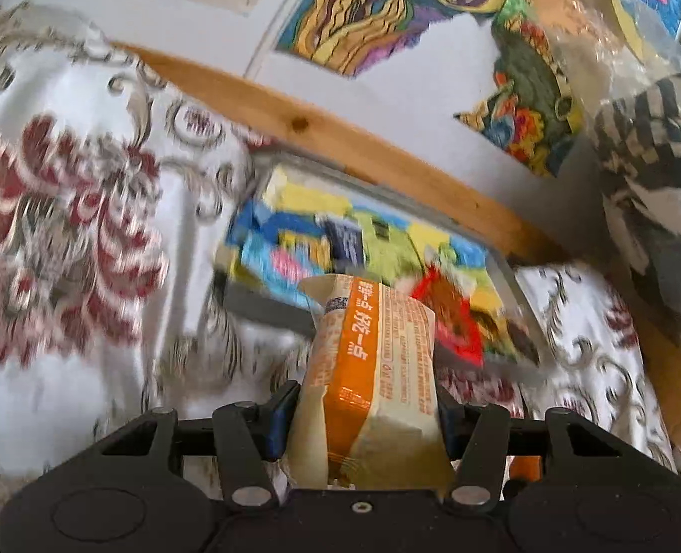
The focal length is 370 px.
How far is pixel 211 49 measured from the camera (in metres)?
0.440

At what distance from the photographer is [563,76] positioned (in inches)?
19.61

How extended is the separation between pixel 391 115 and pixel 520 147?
23.6cm

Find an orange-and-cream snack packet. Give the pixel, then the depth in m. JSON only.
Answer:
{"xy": [373, 379], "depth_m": 0.110}

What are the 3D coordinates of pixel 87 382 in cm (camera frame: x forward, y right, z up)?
(16.9, -14.3, -5.7)

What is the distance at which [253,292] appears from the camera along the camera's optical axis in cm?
27.1

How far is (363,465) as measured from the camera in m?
0.099

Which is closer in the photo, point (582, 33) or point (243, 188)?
point (243, 188)

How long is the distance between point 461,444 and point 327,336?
0.057 metres

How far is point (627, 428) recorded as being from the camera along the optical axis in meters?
0.296

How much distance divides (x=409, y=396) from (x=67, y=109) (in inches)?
11.33

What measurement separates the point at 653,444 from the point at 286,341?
1.551 ft

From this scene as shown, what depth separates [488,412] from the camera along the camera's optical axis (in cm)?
9.3

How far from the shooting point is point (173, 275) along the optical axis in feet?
0.794

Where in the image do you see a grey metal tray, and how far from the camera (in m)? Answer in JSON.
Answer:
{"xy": [263, 312], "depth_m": 0.291}

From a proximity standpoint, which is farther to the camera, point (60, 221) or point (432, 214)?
point (432, 214)

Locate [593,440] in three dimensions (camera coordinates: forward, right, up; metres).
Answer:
(0.068, 0.060, -0.038)

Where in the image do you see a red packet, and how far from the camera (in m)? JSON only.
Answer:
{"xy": [451, 322], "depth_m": 0.338}

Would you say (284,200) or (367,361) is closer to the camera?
(367,361)

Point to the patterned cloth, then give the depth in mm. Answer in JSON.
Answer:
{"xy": [68, 254], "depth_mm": 185}

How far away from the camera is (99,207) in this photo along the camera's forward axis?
0.209m
